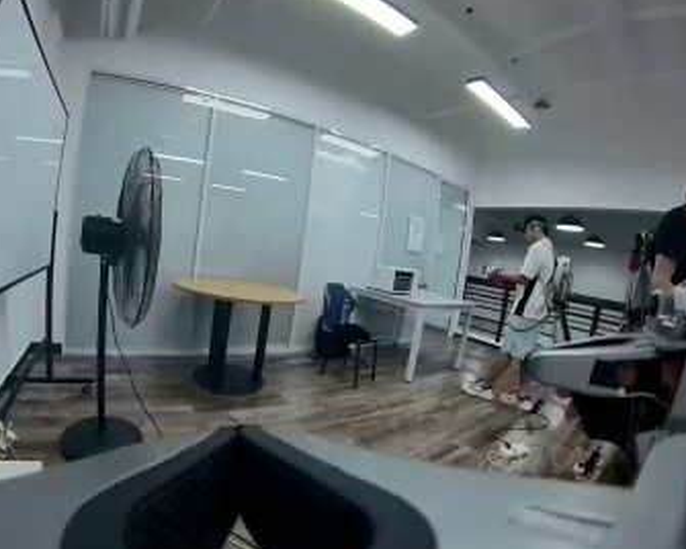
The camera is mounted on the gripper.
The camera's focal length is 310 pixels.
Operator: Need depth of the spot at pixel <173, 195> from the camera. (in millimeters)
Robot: The camera is 2321 mm from the spot at pixel <173, 195>.
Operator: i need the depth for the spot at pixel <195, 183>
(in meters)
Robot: 2.444 m or so.
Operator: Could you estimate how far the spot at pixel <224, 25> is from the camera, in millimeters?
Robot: Roughly 2411 mm from the viewpoint.
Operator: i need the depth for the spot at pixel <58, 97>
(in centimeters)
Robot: 95.4 cm.
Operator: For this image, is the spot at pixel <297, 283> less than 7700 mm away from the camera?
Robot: Yes
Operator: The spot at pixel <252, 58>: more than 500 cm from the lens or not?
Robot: No
